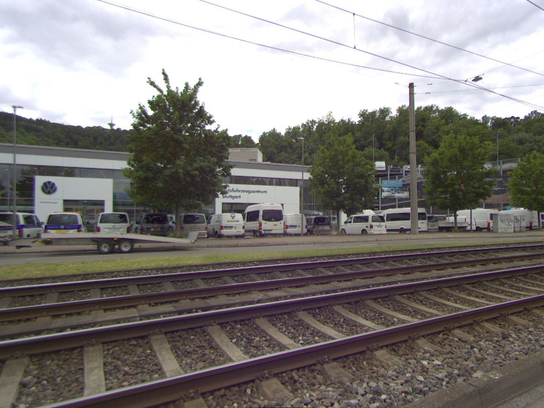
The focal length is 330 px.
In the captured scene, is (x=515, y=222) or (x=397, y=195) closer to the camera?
(x=515, y=222)

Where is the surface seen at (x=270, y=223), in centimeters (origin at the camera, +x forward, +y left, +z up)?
(2364, 8, -131)

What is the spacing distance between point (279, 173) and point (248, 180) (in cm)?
359

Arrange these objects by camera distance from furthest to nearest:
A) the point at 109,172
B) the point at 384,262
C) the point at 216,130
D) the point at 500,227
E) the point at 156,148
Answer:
the point at 109,172, the point at 500,227, the point at 216,130, the point at 156,148, the point at 384,262

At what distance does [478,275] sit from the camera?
7.10 m

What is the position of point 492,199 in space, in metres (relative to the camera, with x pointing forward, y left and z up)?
(48.54, -32.72, 0.62)

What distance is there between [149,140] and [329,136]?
493 inches

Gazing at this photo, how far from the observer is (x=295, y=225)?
25.4 metres

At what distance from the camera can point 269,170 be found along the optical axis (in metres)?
35.7

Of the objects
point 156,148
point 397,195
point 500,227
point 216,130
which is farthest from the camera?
point 397,195

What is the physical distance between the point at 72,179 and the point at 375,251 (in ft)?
89.1

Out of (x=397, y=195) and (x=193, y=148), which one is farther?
(x=397, y=195)

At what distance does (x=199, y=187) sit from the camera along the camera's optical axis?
1901 centimetres

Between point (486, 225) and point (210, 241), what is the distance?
29.5 metres

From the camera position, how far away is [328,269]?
345 inches

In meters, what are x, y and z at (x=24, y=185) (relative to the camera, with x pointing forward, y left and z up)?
(38.60, 27.67, 1.99)

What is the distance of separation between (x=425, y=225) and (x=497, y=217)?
19.7 feet

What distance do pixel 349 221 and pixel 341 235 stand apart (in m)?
9.57

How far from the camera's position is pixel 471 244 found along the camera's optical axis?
1333 cm

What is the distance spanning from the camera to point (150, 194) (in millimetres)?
19028

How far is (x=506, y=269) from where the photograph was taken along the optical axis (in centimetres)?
761

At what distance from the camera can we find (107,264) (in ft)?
27.7

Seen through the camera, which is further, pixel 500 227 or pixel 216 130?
pixel 500 227
